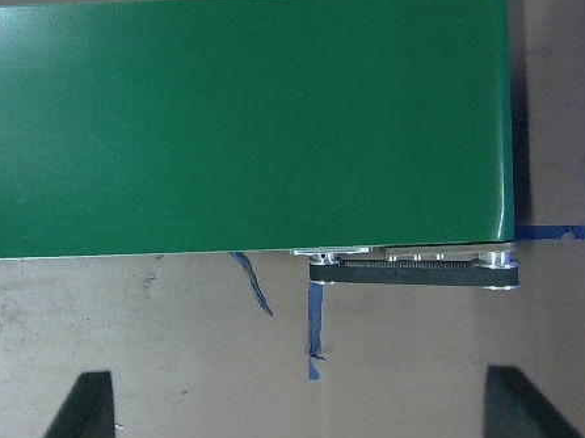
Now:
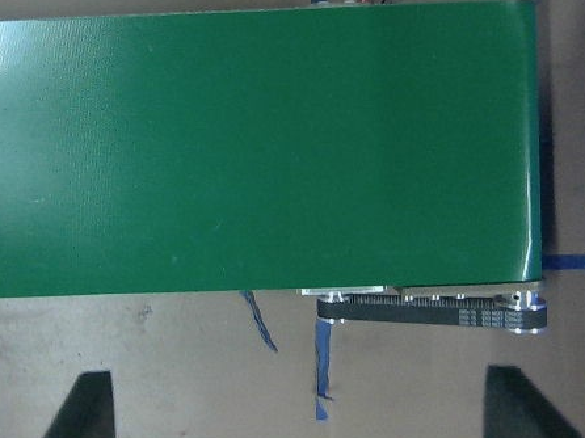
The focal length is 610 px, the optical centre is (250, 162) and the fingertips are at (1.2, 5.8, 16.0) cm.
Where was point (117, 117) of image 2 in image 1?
[121, 93]
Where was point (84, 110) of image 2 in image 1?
[90, 88]
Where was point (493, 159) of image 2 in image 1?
[469, 131]
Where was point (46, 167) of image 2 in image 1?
[53, 139]
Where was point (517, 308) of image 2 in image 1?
[492, 267]
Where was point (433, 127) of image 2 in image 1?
[415, 103]
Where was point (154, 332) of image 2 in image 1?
[158, 297]
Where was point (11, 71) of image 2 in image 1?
[20, 52]
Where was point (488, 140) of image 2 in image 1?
[465, 115]
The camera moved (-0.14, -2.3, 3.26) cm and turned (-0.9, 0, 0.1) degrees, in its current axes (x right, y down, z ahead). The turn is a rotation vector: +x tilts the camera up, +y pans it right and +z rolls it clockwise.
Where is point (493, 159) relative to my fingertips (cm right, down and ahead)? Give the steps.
Match in image 1: (469, 131)
Lens distortion: small
Without the rotation = (469, 131) rotated by (0.9, 0, -0.1) degrees = (469, 121)
Parallax in y = 121 - 159 = -38 px
Pixels from centre = 121 - 162 = -41 px
Depth = (focal length × move down - pixels from centre × move ahead) / parallax = (610 × (-2.3) - (-41) × 3.26) / (-38) = (-1403 - (-133.66)) / (-38) = -1269.34 / (-38) = 33.4 cm
Right of the camera = (x - centre x) × depth / focal length = (493 - 250) × 33.4 / 610 = 13.3 cm
Down from the camera = (y - centre y) × depth / focal length = (159 - 162) × 33.4 / 610 = -0.2 cm
From the fingertips = (right, down, depth) - fingertips = (13.3, -0.2, 33.4) - (1.2, 5.8, 16.0) = (12.1, -6.0, 17.4) cm
Between the fingers? no
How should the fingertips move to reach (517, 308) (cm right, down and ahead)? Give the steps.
Match in image 1: (492, 267)
Lens distortion: small
Without the rotation = (492, 267) rotated by (0.9, 0, -0.1) degrees = (492, 257)
Parallax in y = 257 - 308 = -51 px
Pixels from centre = 257 - 162 = 95 px
Depth = (focal length × move down - pixels from centre × move ahead) / parallax = (610 × (-2.3) - 95 × 3.26) / (-51) = (-1403 - 309.7) / (-51) = -1712.7 / (-51) = 33.6 cm
Right of the camera = (x - centre x) × depth / focal length = (517 - 250) × 33.6 / 610 = 14.7 cm
Down from the camera = (y - centre y) × depth / focal length = (308 - 162) × 33.6 / 610 = 8.0 cm
From the fingertips = (right, down, depth) - fingertips = (14.7, 8.0, 33.6) - (1.2, 5.8, 16.0) = (13.5, 2.2, 17.6) cm
Between the fingers? no
